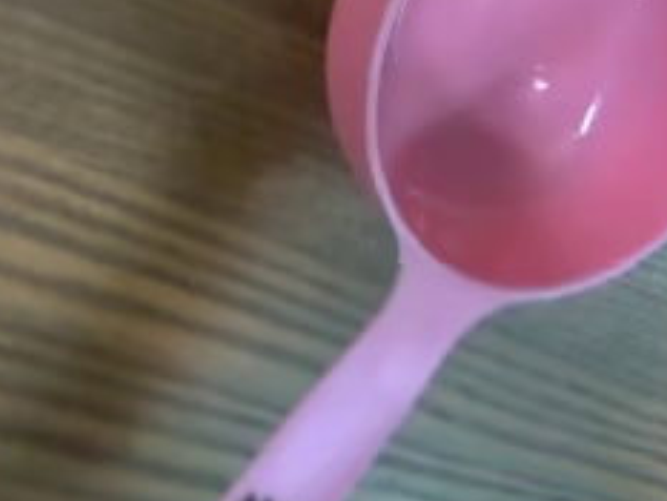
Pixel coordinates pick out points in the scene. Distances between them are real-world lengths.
Operator: Measure how far point (x=224, y=213) and point (x=596, y=67) are from each other.
Robot: roughly 7.4cm
Operator: What is the direct line distance between point (x=1, y=276) and point (x=508, y=333)?
Robot: roughly 10.5cm
Operator: Can you estimate how far point (x=662, y=416) is from point (x=370, y=407)?
Robot: roughly 11.3cm
Operator: point (x=662, y=416) or point (x=224, y=213) nearer to camera
Robot: point (x=224, y=213)
